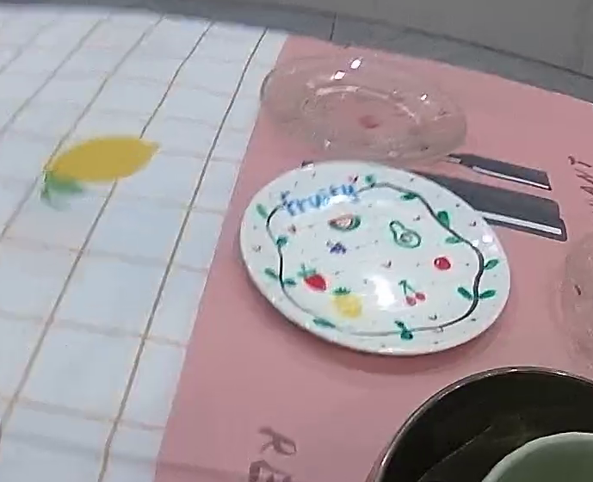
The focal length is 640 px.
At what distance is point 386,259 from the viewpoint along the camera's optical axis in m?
0.34

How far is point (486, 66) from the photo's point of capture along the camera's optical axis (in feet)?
5.02

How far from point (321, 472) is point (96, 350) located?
11.5 centimetres

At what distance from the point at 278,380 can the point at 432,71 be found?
1.176 feet

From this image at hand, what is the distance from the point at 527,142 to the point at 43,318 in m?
0.37

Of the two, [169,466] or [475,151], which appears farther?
[475,151]

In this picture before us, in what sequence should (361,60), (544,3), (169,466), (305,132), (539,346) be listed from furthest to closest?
(544,3)
(361,60)
(305,132)
(539,346)
(169,466)

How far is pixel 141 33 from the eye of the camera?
0.53 m

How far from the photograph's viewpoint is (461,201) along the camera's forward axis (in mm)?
377

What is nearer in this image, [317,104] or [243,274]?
[243,274]

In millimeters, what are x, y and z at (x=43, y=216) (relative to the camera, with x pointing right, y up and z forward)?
(-141, 17, 342)

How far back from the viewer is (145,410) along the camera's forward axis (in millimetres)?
260

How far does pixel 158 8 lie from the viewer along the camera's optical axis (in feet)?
5.02

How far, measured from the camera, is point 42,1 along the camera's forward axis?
153.3 cm

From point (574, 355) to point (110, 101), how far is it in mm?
342

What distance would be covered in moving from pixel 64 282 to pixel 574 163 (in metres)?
0.37

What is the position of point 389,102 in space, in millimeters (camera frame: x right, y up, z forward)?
(67, 104, 469)

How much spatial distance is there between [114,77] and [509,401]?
390mm

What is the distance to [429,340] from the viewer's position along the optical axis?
29.6 centimetres

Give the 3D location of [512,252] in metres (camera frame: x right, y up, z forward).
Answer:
(0.128, -0.005, 0.369)

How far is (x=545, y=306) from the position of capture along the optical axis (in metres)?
0.34

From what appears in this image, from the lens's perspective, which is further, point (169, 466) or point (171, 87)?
point (171, 87)

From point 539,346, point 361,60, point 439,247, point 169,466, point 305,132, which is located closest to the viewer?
point 169,466
